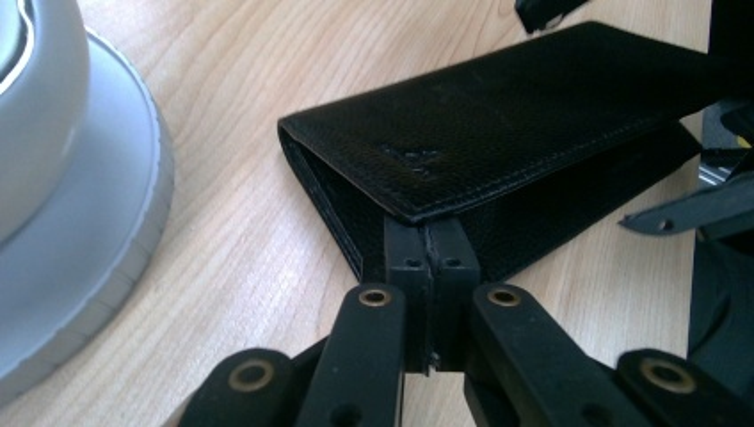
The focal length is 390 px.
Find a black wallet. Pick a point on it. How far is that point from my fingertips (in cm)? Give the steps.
Where the fingertips would meet: at (410, 239), depth ≈ 11.4 cm
Black wallet: at (516, 141), depth ≈ 11.3 cm
Forward = object depth - fingertip depth = 11.3 - 11.4 = -0.1 cm
Right of the fingertips ≈ 3.1 cm
Down from the fingertips ≈ -2.9 cm
Distance = sqrt(forward^2 + right^2 + down^2) = sqrt((-0.1)^2 + 3.1^2 + (-2.9)^2) = 4.2 cm
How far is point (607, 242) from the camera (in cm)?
17.2
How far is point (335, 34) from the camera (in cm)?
20.1
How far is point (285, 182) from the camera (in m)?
0.158
